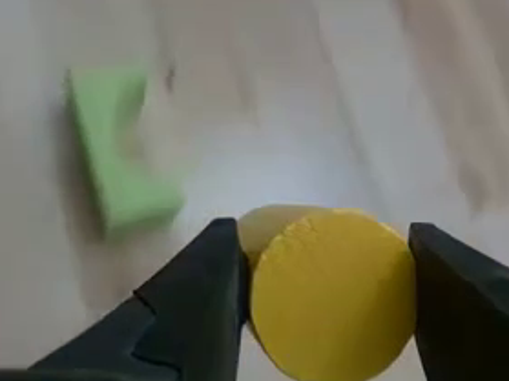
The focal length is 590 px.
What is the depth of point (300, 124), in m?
0.269
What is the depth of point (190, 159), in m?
0.250
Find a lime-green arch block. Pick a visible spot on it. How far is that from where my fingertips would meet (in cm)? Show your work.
Where the fingertips would meet: pixel (328, 246), depth ~ 10.9 cm
Lime-green arch block: pixel (141, 197), depth ~ 21.0 cm
Ahead = object depth - fingertip depth = 21.0 - 10.9 = 10.1 cm
Right of the fingertips ~ -5.6 cm
Down from the fingertips ~ 0.0 cm
Straight-line distance = sqrt(ahead**2 + right**2 + down**2) = sqrt(10.1**2 + (-5.6)**2 + 0.0**2) = 11.5 cm
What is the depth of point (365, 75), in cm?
28.7
